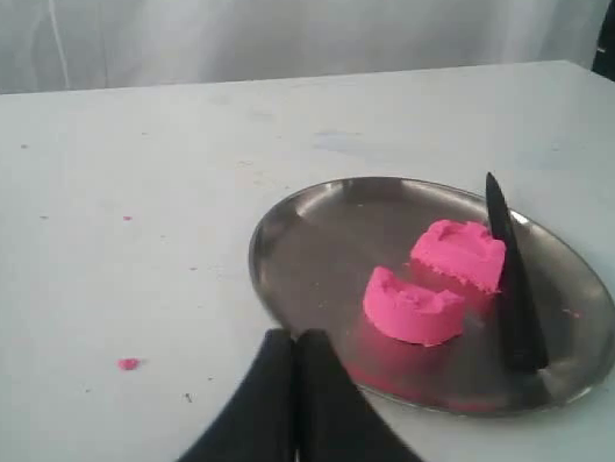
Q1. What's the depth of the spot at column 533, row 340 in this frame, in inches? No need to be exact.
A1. I'd say 14in.

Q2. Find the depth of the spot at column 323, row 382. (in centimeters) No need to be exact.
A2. Roughly 9cm from the viewpoint.

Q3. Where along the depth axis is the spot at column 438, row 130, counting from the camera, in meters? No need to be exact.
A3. The camera is 0.64m from the spot at column 438, row 130.

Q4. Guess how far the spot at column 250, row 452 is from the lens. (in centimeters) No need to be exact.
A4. Its depth is about 7cm.

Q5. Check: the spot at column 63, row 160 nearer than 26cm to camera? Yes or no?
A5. No

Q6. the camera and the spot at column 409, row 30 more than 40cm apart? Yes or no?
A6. Yes

